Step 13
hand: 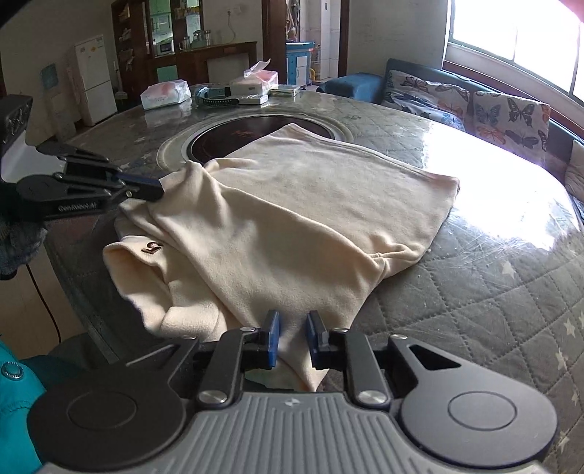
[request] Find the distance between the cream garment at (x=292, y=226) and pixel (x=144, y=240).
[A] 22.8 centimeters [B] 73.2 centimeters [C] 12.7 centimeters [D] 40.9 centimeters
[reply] [C] 12.7 centimeters
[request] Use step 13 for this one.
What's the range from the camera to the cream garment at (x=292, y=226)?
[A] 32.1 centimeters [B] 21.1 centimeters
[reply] [B] 21.1 centimeters
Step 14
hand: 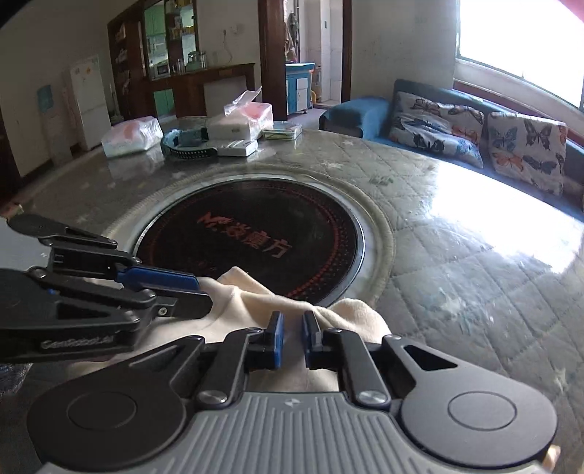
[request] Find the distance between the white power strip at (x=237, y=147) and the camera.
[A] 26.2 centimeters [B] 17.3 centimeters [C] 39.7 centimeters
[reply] [C] 39.7 centimeters
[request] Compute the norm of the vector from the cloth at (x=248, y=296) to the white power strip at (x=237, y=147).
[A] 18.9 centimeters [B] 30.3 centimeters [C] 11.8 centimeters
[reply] [B] 30.3 centimeters
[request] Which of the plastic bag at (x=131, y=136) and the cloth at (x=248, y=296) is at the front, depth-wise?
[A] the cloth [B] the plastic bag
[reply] [A] the cloth
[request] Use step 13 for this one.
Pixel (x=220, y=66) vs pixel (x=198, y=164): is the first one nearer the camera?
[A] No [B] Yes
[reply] [A] No
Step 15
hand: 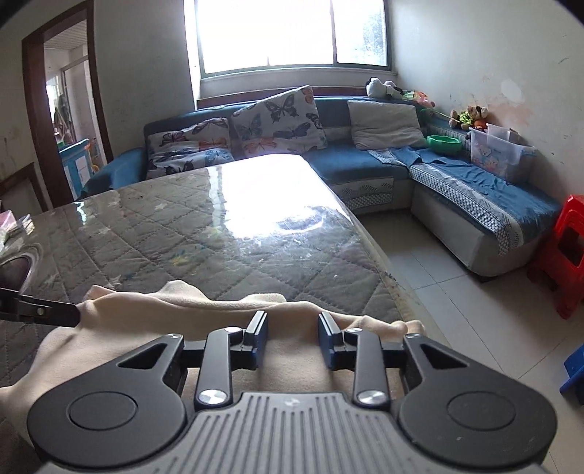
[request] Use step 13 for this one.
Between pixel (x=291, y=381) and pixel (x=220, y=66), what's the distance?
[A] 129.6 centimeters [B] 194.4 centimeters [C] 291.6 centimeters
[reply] [C] 291.6 centimeters
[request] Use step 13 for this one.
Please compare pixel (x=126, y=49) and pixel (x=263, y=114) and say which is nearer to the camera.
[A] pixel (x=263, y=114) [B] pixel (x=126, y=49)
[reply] [A] pixel (x=263, y=114)
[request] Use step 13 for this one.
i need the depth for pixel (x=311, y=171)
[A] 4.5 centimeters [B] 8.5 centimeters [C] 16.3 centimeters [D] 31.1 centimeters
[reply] [D] 31.1 centimeters
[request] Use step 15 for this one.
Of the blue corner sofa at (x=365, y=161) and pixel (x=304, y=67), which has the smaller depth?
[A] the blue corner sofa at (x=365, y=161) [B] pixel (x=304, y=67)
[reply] [A] the blue corner sofa at (x=365, y=161)
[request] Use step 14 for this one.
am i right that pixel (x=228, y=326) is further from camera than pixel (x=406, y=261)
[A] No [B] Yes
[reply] [A] No
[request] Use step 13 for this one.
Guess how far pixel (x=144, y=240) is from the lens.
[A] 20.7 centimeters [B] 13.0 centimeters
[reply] [A] 20.7 centimeters
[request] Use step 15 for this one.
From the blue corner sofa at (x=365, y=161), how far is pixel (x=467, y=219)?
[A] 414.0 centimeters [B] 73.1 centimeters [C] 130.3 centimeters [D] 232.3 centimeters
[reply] [B] 73.1 centimeters
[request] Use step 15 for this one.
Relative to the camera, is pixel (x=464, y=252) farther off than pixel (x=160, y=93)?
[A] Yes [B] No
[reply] [B] No
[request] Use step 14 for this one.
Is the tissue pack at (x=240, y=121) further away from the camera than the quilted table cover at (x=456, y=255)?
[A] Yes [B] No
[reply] [A] Yes
